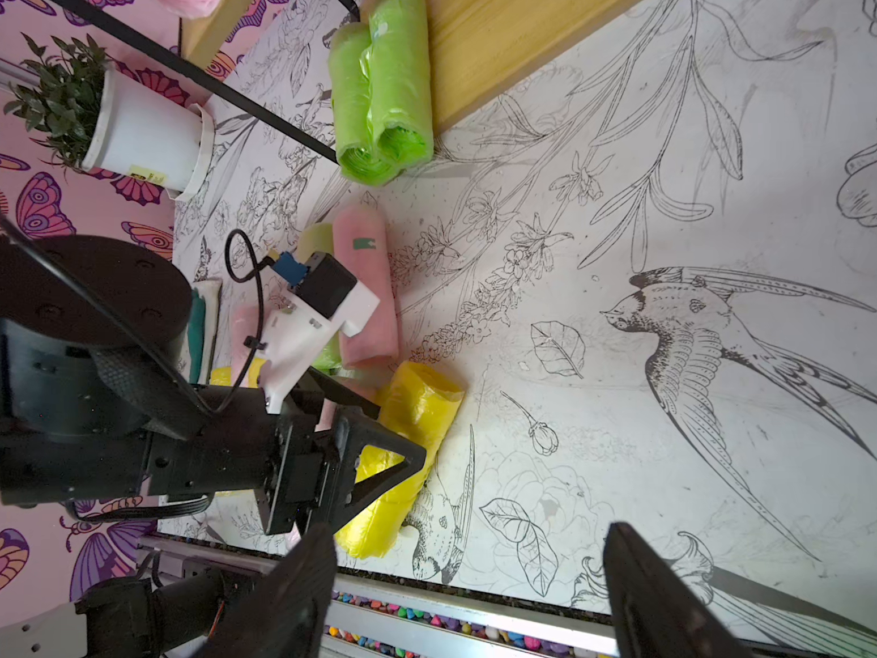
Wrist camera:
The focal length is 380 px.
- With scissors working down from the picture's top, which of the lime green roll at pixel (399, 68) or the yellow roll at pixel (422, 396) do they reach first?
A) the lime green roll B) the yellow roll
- A
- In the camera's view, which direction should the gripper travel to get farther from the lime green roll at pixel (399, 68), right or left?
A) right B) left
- A
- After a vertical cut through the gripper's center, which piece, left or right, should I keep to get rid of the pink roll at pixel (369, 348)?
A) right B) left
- A
